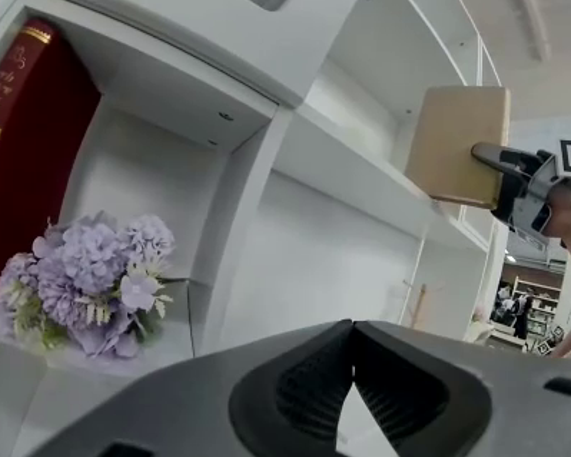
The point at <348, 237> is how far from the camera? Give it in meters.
Its depth is about 0.530 meters.
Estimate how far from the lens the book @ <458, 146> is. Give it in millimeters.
258 millimeters.
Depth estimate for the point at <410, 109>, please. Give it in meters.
That's 0.477 meters.
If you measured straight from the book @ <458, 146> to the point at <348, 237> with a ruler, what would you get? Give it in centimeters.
~33.3 centimeters
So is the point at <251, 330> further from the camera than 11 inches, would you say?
yes
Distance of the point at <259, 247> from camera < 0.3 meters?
no
